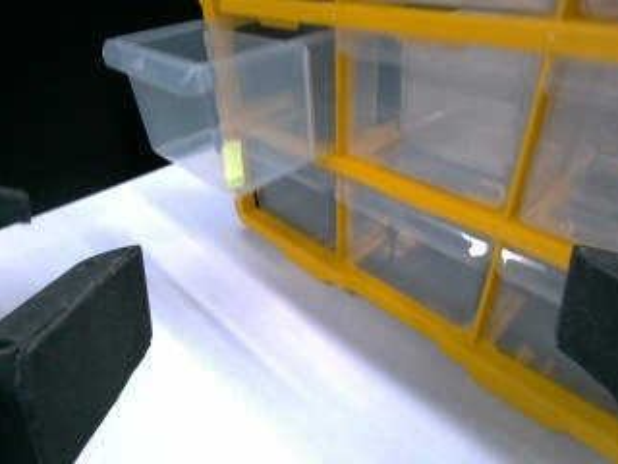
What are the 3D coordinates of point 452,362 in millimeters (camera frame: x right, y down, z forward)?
(99, 90, 288)

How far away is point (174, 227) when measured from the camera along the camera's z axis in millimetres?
449

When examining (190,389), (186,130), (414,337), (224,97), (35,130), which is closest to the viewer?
(224,97)

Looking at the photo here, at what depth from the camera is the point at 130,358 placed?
8.6 cm

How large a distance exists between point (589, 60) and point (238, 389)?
263 mm

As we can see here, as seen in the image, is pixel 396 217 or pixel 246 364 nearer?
pixel 396 217

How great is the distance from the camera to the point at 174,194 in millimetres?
511

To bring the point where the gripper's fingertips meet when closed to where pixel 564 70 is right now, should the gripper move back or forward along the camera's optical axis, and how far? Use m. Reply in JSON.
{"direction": "forward", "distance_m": 0.059}

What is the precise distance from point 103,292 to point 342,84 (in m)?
0.225

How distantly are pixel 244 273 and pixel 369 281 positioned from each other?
0.119 meters

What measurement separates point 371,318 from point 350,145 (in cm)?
13.4

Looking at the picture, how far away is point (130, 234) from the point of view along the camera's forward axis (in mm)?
443

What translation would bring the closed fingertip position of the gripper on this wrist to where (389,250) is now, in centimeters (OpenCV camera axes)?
(4.8, 0.7, 19.4)

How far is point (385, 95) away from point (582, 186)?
11.6 centimetres

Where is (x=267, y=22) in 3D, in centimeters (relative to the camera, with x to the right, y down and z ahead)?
(-3.0, -15.1, 30.2)

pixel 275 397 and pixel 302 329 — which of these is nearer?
pixel 275 397

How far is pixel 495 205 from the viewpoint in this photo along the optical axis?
22.4 cm

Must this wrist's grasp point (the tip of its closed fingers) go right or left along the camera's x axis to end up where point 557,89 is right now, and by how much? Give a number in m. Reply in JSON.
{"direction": "right", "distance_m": 0.096}

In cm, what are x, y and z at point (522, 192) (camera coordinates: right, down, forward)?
(10.7, -2.0, 20.8)

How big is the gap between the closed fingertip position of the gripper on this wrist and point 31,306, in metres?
0.071

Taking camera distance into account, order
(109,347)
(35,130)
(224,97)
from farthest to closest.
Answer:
(35,130) → (224,97) → (109,347)

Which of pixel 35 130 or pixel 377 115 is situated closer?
pixel 377 115

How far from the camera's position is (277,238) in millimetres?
389

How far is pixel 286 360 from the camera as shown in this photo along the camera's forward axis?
300 mm

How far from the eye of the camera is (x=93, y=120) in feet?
3.947

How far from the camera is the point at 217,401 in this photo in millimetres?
276

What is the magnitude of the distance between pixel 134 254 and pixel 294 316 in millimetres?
256
